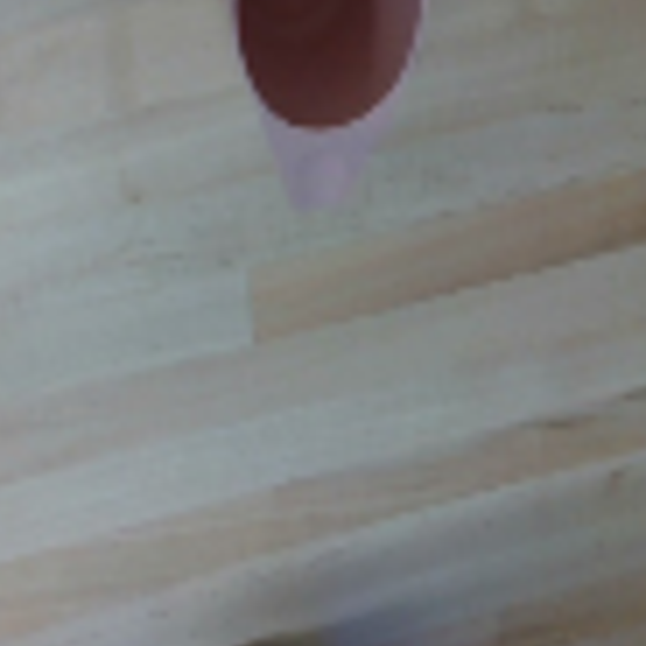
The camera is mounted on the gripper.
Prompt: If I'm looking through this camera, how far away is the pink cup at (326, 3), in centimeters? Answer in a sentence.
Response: I'd say 42.4 centimeters.

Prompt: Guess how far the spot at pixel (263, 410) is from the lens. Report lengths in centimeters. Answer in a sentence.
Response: It's 49.7 centimeters away.

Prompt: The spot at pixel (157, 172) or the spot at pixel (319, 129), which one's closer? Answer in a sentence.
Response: The spot at pixel (319, 129) is closer to the camera.

